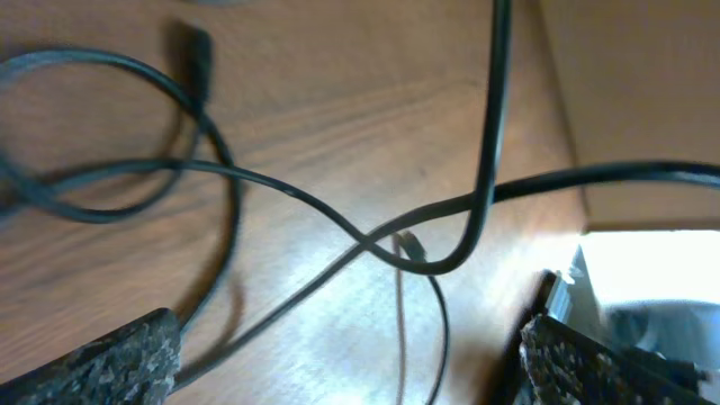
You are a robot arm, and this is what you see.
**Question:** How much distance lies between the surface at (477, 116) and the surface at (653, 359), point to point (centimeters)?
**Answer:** 31.6 cm

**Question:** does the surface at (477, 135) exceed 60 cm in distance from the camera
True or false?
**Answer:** false

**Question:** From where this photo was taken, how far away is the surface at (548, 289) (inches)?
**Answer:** 22.0 in

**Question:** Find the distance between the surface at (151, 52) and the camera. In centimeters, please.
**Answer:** 19.2 cm

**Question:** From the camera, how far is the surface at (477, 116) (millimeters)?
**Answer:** 462 mm

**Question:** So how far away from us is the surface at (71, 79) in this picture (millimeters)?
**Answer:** 166 mm

